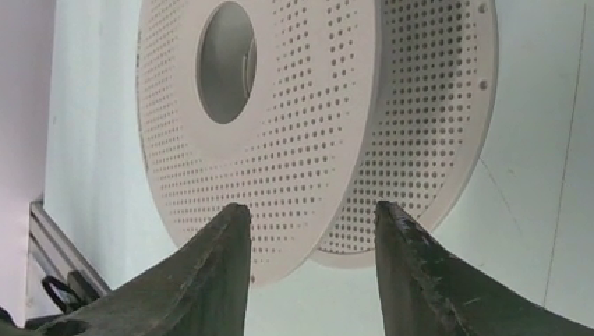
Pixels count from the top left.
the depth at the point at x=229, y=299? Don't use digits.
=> Eleven centimetres
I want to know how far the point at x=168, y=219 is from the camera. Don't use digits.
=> Thirty-two centimetres
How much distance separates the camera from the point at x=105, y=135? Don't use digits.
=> Fifty-eight centimetres
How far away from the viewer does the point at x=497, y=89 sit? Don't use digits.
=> Twenty-three centimetres
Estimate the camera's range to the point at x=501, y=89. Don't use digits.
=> Twenty-three centimetres
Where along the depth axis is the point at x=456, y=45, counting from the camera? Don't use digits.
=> Twenty-four centimetres
